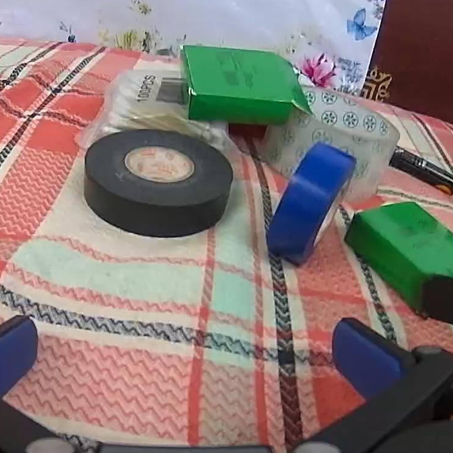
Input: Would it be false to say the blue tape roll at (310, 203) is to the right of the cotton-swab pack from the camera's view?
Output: no
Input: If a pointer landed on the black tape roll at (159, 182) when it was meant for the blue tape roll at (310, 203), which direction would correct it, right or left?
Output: right
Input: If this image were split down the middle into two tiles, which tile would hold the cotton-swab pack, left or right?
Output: left
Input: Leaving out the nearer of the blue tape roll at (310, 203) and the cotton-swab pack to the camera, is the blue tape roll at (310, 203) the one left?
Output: no
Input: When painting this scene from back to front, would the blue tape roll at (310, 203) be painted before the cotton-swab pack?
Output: no
